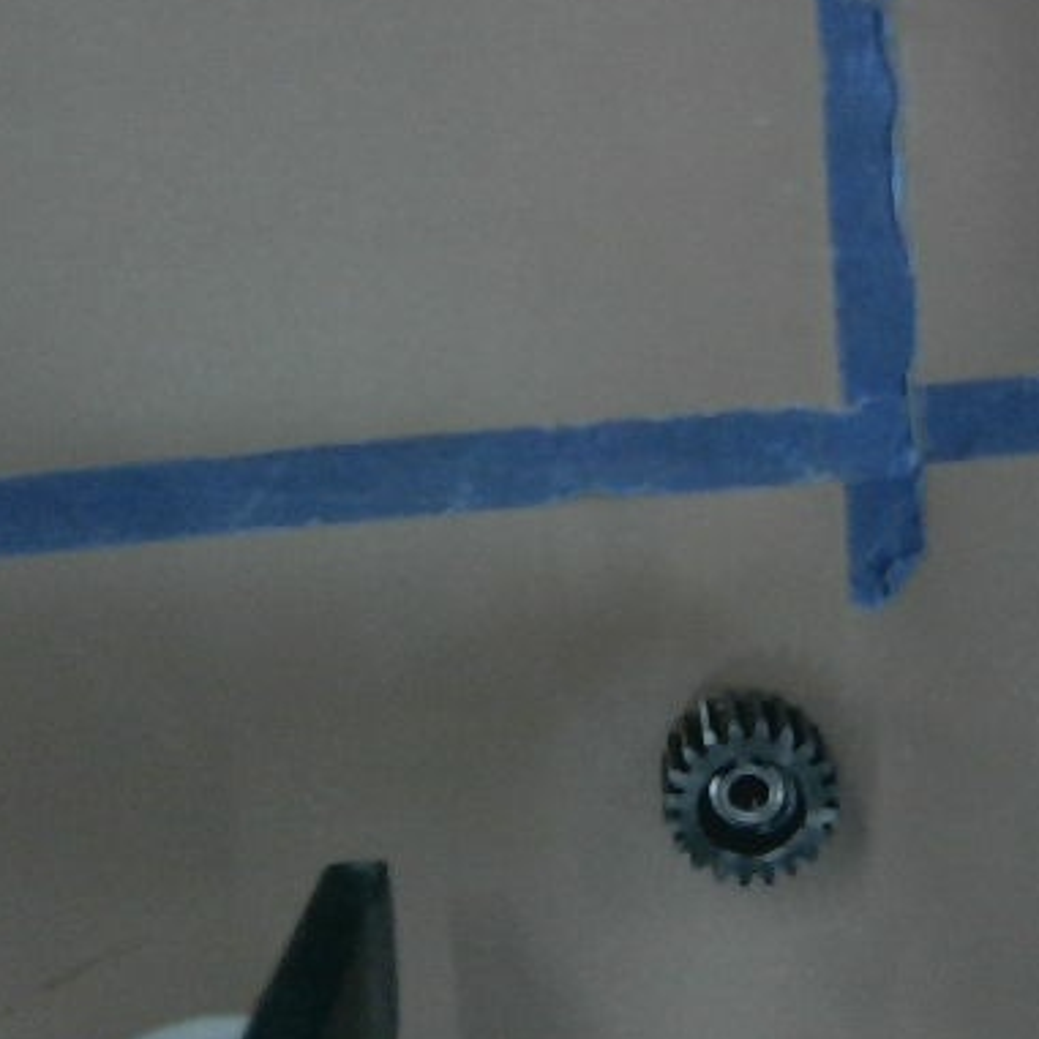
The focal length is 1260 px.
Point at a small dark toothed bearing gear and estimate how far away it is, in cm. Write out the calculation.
Pixel: (751, 808)
Endpoints: (749, 694), (749, 882)
Span in the image = 882 - 694 = 188 px
True span: about 2.4 cm
Distance from the camera = focal length * true span / span in the image = 1260 * 2.4 / 188 = 16.1 cm
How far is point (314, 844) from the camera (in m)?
0.166
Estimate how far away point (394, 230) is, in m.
0.153
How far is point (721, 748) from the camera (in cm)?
16.0
